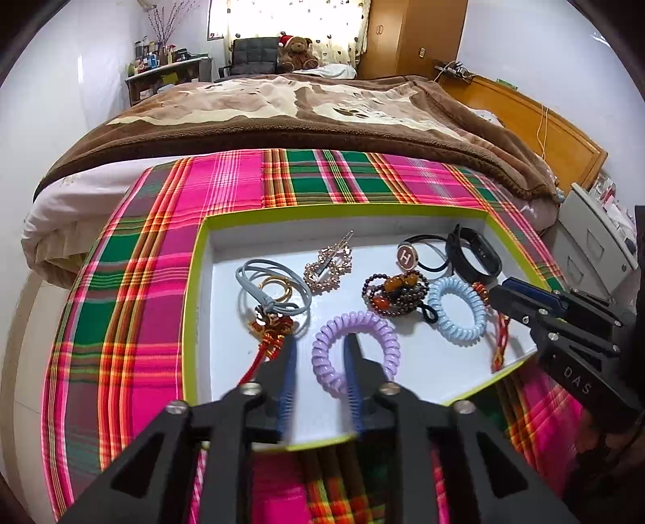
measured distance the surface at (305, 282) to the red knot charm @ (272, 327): 43 mm.
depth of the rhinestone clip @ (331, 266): 180 mm.
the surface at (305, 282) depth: 170 mm.
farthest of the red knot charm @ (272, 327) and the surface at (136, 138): The surface at (136, 138).
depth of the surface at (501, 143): 659 mm.
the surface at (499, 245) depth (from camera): 208 mm.
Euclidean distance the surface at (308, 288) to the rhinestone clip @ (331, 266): 28 mm.
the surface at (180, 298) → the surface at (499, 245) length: 296 mm.
